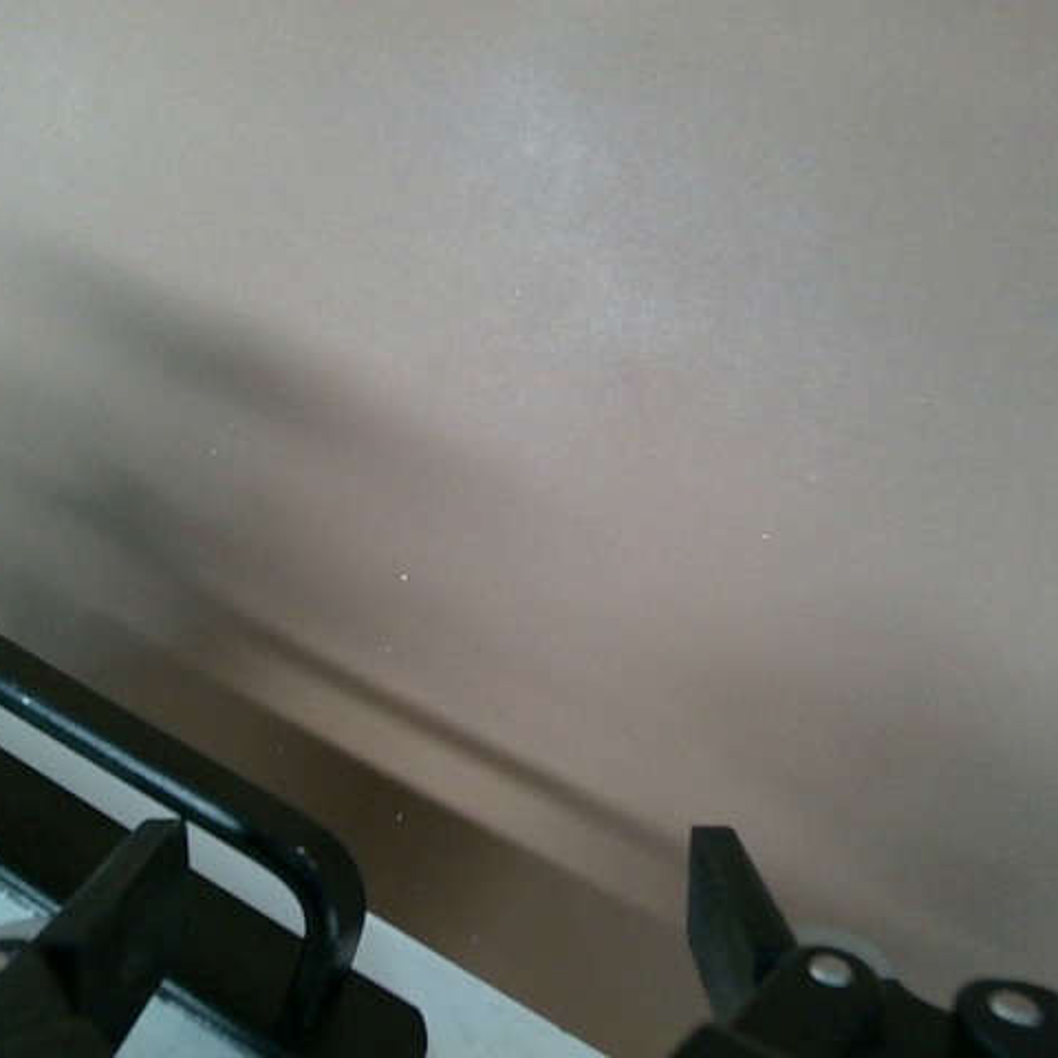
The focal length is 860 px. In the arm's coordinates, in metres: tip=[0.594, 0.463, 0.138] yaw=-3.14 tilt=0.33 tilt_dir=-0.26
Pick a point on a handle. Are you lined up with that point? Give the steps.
Handle: at (124, 772)
Where the gripper would land: (592, 692)
Error right in the image ≈ -0.066 m
Error up in the image ≈ 0.011 m, after correcting for the viewing angle (in raw pixels, the point is below the landing spot)
Image right, in the arm's axes = (cos(yaw), sin(yaw)) = (cos(-3.14), sin(-3.14)) = (-1.000, -0.002)
Image up, in the arm's axes = (-sin(yaw), cos(yaw)) = (0.002, -1.000)
Move = error right * image right + error up * image up = -0.066 * (-1.000, -0.002) + 0.011 * (0.002, -1.000) = (0.066, -0.011) m
Target = tip + move = (0.594, 0.463) + (0.066, -0.011) = (0.660, 0.452) m
Length of the move = sqrt(0.066^2 + (-0.011)^2) = 0.067 m
Lined up (within 0.02 m)? 0.067 >= 0.02, so no
